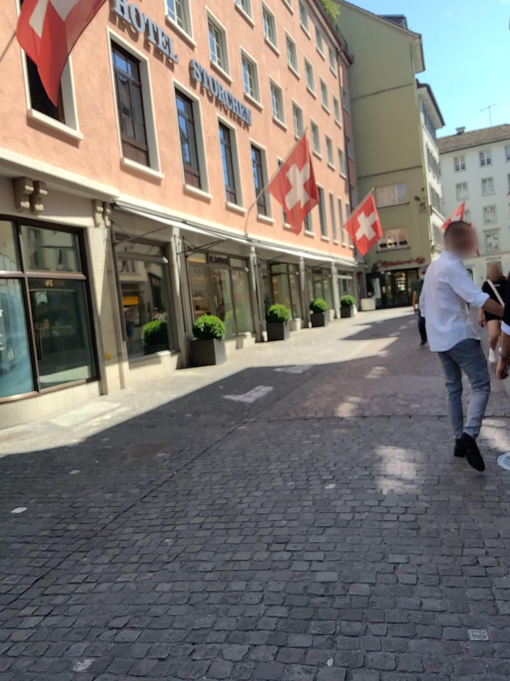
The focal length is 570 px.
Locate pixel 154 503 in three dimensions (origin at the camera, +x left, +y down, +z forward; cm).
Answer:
(72, 116, 402)

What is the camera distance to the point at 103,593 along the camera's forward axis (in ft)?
9.09

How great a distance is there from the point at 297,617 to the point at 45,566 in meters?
1.58

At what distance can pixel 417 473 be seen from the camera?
4016 mm

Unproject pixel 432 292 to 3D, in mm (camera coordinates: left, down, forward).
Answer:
(-1274, -330, 4109)

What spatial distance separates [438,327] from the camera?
4098 millimetres

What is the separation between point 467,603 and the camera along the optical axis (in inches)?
92.3

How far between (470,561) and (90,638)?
174 centimetres

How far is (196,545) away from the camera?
3.20m

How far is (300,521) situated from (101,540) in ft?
3.97

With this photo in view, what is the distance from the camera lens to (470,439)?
4105mm

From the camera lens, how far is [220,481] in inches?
170

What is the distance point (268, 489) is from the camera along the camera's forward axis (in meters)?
4.01

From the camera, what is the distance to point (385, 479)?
3973 mm

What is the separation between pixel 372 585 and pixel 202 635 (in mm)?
781

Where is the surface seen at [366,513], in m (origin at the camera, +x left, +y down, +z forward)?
(-0.65, 1.03, 3.38)
